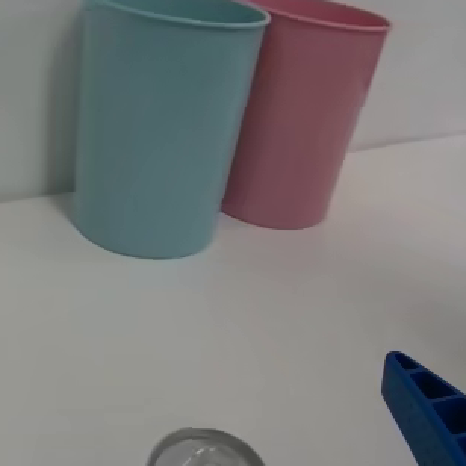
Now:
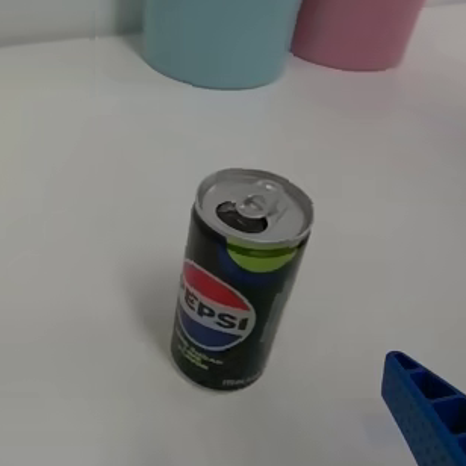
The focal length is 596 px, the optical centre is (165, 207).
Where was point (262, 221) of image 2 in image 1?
out of view
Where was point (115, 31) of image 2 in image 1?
[46, 190]
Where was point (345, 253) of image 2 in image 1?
[294, 463]
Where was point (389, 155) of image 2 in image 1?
[325, 331]
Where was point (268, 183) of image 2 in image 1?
[223, 449]
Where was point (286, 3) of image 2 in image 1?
[217, 176]
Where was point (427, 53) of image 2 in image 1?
[348, 205]
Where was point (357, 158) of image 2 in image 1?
[295, 336]
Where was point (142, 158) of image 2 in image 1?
[78, 351]
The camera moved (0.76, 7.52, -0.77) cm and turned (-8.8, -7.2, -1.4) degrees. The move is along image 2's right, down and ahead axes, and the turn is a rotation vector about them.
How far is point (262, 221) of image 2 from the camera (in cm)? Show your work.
Match in image 1: out of view, so can't triangulate
Depth by eye ≈ 25.3 cm
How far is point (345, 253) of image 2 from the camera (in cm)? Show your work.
Match in image 1: (294, 463)
Lens distortion: small
Corrected for the turn = (294, 463) rotated by (8.8, 7.2, 1.4) degrees = (361, 371)
Disparity in y = 371 − 253 = 118 px
Pixels from centre = 371 − 207 = 164 px
Depth = (focal length × move down − pixels from centre × move ahead) ÷ disparity = (596 × 7.52 − 164 × (-0.77)) ÷ 118 = (4481.92 − (-126.28)) ÷ 118 = 4608.2 ÷ 118 = 39.1 cm
